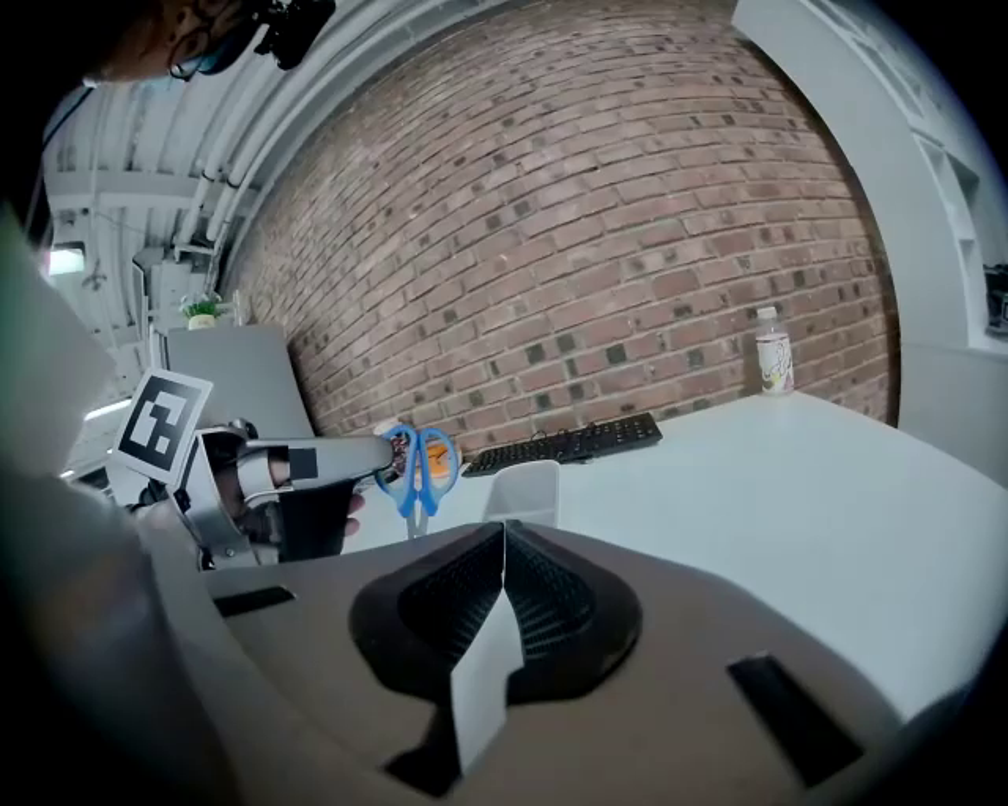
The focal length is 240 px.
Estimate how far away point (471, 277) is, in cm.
55.6
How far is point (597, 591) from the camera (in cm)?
5.2
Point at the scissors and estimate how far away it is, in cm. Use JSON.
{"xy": [413, 465], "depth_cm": 18.1}
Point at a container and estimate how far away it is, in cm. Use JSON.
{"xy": [523, 493], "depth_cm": 30.0}
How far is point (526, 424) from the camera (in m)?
0.604
